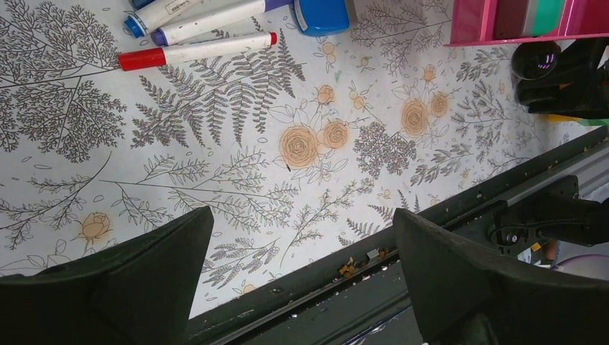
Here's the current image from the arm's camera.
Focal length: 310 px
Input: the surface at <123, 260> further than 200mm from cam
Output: no
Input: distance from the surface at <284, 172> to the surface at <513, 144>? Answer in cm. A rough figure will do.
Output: approximately 35cm
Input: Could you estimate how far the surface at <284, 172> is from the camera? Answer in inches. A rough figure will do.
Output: approximately 11in
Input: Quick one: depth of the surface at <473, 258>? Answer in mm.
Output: approximately 85mm
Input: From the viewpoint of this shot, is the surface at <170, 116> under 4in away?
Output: no
